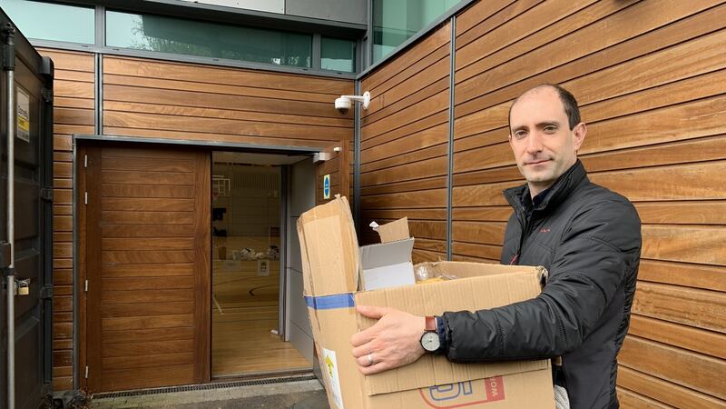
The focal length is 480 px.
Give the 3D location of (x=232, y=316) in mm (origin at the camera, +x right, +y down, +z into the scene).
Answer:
(-1850, 1592, 6754)

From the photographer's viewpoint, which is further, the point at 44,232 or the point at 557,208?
the point at 44,232

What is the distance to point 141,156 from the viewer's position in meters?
4.00

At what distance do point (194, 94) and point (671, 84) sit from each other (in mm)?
3450

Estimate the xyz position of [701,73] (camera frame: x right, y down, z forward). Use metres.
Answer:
(1.12, -0.43, 1.58)

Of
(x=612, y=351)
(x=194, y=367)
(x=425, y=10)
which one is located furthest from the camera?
(x=194, y=367)

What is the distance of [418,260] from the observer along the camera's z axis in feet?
11.2

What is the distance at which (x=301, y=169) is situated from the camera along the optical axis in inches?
198

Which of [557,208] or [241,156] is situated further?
[241,156]

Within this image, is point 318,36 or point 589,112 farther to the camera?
point 318,36

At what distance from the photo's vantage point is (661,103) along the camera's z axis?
1712 millimetres

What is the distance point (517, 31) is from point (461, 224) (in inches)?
44.1

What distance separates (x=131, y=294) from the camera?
397 cm

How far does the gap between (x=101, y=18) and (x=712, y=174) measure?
420 cm

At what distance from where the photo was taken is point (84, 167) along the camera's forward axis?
12.5ft

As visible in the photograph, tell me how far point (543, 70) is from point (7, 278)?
2658 mm

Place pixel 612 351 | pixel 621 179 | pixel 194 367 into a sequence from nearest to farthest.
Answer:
pixel 612 351 < pixel 621 179 < pixel 194 367

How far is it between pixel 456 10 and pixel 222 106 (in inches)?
84.3

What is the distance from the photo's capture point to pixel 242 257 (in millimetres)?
9992

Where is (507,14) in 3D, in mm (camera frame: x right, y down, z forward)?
(768, -1004, 2523)

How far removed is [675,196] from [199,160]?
3.57m

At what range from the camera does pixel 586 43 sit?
2037 mm

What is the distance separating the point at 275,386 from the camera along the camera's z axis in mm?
4227
